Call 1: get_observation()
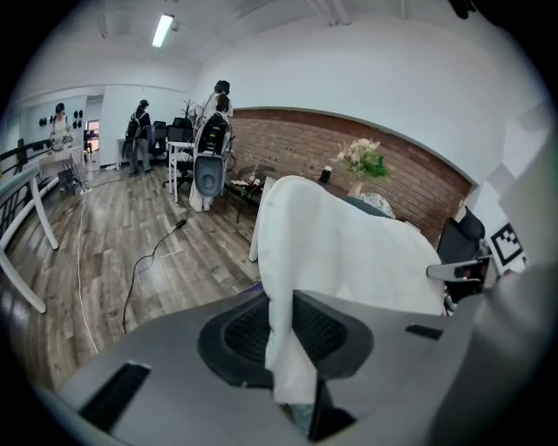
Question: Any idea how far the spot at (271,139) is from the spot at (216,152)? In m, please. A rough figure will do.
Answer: 0.7

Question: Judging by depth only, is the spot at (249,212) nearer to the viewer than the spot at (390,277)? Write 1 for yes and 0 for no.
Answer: 0

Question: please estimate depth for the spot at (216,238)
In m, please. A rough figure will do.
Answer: 1.2

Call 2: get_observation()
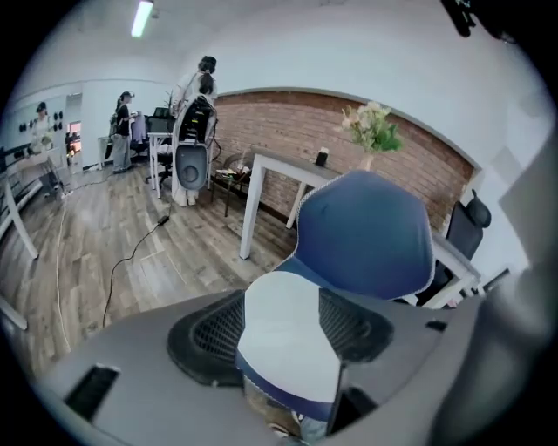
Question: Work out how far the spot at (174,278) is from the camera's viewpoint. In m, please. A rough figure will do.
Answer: 0.7

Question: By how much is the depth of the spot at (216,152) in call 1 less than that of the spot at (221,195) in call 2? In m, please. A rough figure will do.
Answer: 0.5

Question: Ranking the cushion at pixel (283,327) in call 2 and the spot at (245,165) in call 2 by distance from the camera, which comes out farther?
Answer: spot at (245,165) in call 2

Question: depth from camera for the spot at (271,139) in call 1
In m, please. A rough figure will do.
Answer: 1.6

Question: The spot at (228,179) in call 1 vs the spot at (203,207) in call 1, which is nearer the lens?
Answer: spot at (203,207) in call 1

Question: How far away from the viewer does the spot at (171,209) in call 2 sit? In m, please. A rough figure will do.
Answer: 1.2

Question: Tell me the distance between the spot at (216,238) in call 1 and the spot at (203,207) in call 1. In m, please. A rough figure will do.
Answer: 0.6

